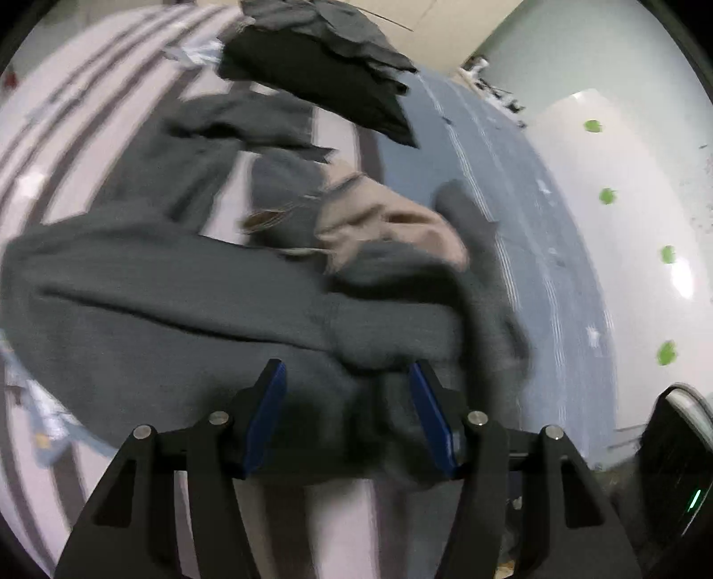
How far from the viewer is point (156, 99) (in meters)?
0.22

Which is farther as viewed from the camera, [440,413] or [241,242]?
[241,242]

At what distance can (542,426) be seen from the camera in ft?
0.95

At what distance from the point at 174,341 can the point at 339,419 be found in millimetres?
124

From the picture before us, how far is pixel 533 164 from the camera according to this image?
70.8 centimetres

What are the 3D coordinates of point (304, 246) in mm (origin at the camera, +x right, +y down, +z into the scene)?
(-35, -35, 211)

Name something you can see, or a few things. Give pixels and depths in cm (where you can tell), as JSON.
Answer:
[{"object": "green light", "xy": [695, 499]}, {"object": "dark grey sweatshirt", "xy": [178, 303], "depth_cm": 15.5}]

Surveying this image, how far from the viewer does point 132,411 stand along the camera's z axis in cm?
12.3

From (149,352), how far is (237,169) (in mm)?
181

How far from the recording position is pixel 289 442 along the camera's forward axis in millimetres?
154

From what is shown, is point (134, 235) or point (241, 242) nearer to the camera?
point (134, 235)

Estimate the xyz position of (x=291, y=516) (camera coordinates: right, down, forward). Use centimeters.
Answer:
(-4.3, 16.7, 14.8)

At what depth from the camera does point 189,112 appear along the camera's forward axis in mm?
220

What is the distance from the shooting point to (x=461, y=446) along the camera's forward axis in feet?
0.21

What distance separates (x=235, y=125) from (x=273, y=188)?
4.07 inches

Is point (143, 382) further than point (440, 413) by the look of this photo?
Yes

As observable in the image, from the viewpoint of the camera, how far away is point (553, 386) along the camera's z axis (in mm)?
328

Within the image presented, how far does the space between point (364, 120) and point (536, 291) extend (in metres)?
0.39
